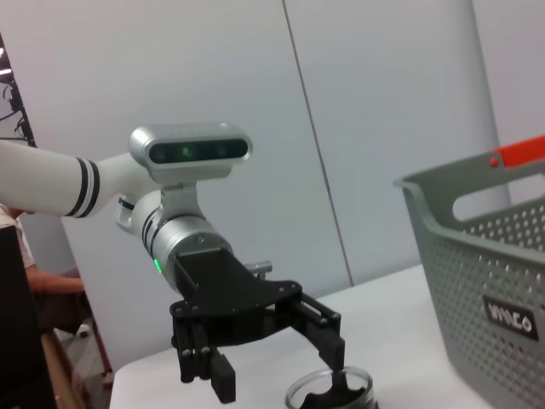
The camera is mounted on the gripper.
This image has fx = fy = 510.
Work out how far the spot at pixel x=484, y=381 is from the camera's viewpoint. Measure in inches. Approximately 16.9in
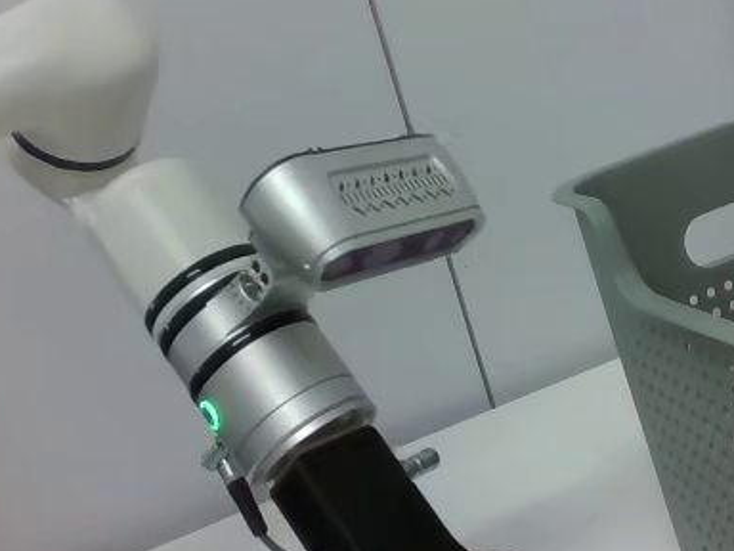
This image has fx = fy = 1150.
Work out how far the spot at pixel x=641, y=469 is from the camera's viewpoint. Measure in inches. Approximately 26.4in
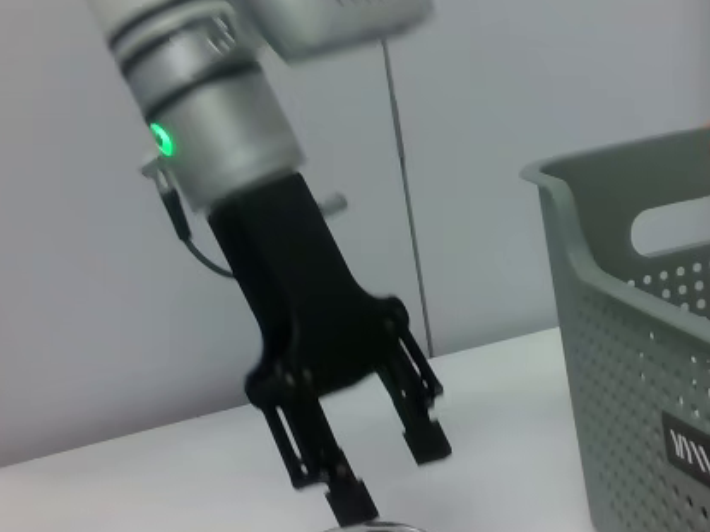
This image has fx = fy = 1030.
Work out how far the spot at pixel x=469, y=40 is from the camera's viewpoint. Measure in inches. Approximately 32.1in
